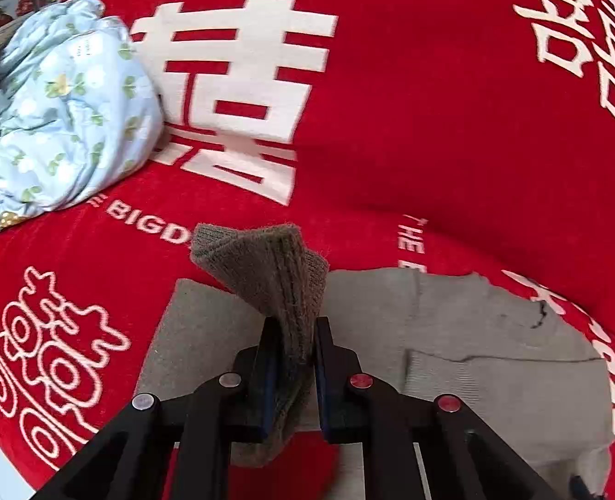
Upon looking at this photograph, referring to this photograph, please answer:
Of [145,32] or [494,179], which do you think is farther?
[145,32]

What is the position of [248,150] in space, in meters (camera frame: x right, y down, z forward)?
(-0.084, -0.142, 0.385)

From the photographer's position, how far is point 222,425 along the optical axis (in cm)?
6.1

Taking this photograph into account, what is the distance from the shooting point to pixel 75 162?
0.837 feet

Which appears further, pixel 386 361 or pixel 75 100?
pixel 75 100

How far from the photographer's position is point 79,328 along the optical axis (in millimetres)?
191

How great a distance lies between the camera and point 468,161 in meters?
0.272

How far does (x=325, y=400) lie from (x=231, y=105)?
0.371m

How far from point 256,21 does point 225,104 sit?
127 mm

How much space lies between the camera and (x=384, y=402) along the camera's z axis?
0.068 meters

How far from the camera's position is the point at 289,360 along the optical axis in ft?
0.331

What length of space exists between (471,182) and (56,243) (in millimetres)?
484

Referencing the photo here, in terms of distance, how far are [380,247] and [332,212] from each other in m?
0.087

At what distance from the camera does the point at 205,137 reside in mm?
385

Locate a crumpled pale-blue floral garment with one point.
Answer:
(41, 132)

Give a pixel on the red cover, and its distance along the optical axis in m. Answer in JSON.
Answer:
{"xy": [433, 122], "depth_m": 0.272}

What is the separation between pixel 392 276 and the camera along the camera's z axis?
28.7cm

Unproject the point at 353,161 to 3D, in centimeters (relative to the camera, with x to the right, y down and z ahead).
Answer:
(5.5, -10.5, 32.6)

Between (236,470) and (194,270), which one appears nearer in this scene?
(236,470)
